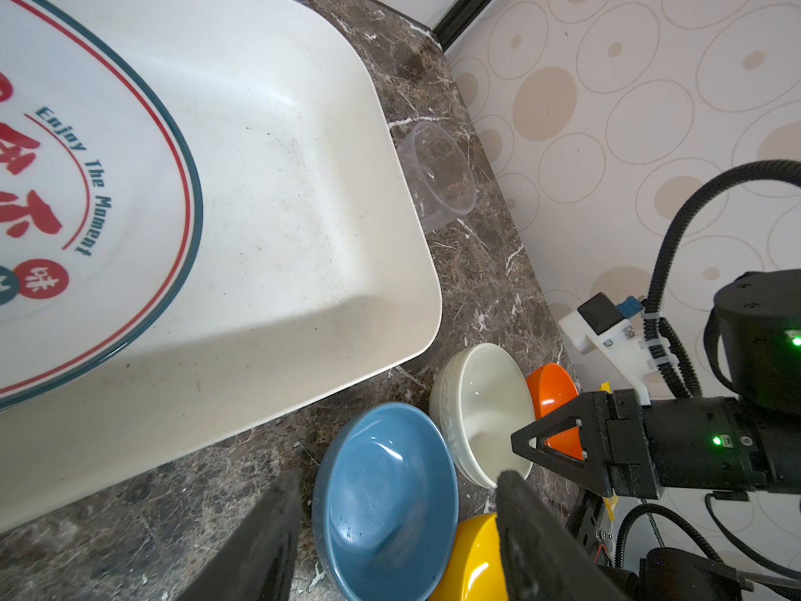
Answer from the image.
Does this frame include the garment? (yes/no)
no
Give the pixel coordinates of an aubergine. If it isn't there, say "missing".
missing
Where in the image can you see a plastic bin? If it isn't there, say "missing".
285,208
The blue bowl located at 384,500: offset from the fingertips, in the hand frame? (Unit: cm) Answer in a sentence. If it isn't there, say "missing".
In gripper coordinates, the offset from the fingertips to the blue bowl located at 384,500 is 0.7 cm left, 15.2 cm down and 10.3 cm forward.
